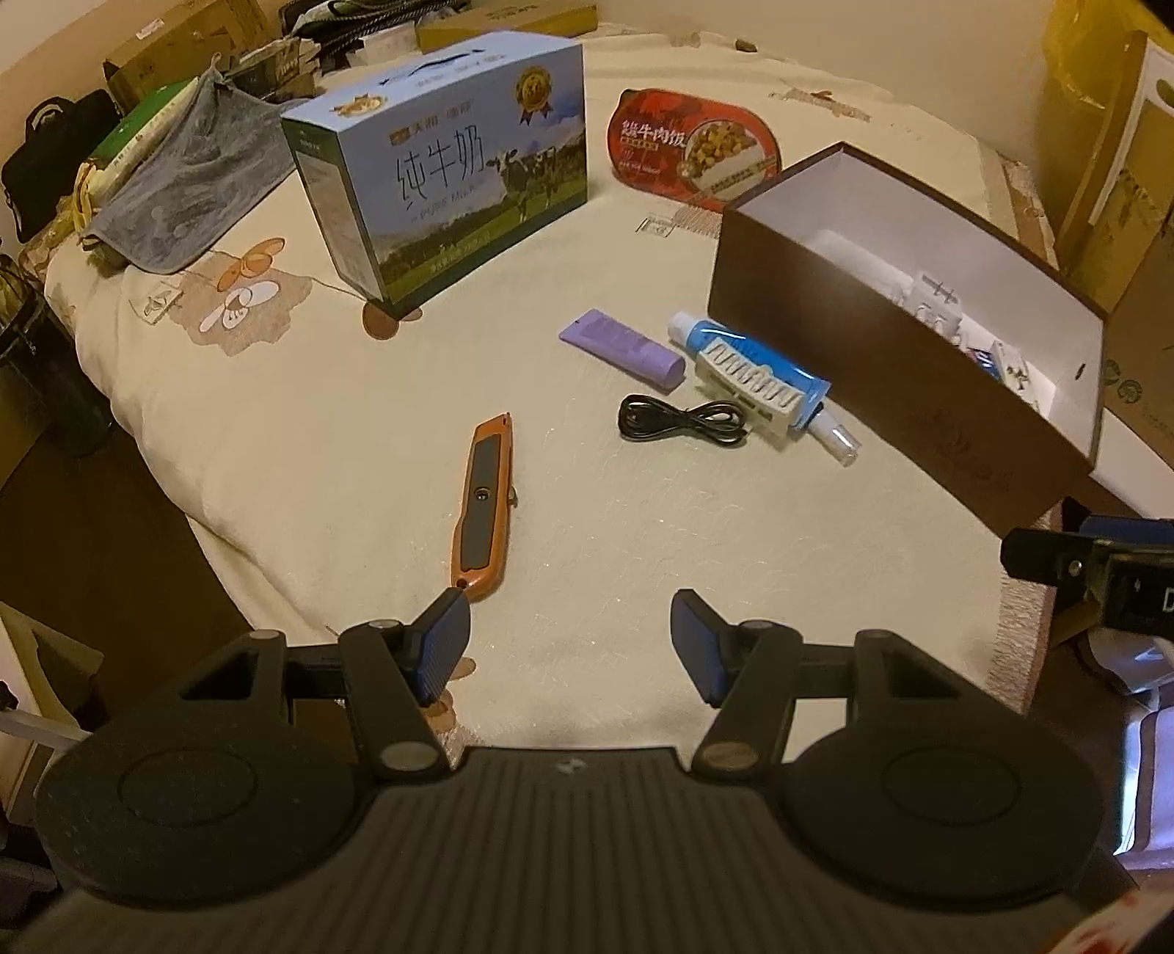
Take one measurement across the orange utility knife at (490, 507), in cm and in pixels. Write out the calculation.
Actual size ≈ 3.2 cm
Opposite edges: (462, 503), (509, 511)
Apparent size = √((509 − 462)² + (511 − 503)²) = 48 px
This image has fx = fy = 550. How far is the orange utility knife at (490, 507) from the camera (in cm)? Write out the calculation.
Distance = focal length × actual size ÷ apparent size = 550 × 3.2 ÷ 48 = 36.7 cm
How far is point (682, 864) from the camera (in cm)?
4.3
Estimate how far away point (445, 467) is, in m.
0.400
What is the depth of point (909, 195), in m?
0.435
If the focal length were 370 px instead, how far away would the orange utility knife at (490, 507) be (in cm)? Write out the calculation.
Distance = focal length × actual size ÷ apparent size = 370 × 3.2 ÷ 48 = 24.7 cm
